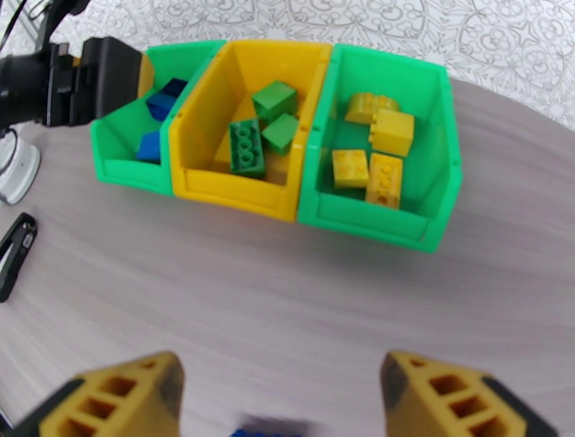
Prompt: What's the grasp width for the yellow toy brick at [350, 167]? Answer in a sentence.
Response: The physical width of the yellow toy brick at [350, 167] comes out to 1.2 in.

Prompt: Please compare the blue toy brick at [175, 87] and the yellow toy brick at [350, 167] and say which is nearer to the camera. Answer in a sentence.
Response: For the blue toy brick at [175, 87] versus the yellow toy brick at [350, 167], closer to the camera is the yellow toy brick.

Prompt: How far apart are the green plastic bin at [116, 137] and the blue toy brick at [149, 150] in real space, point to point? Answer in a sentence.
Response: Taking depth into account, the green plastic bin at [116, 137] and the blue toy brick at [149, 150] are 2.3 in apart.

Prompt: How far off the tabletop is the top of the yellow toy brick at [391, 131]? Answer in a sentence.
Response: The top of the yellow toy brick at [391, 131] is 1.4 in above the tabletop.

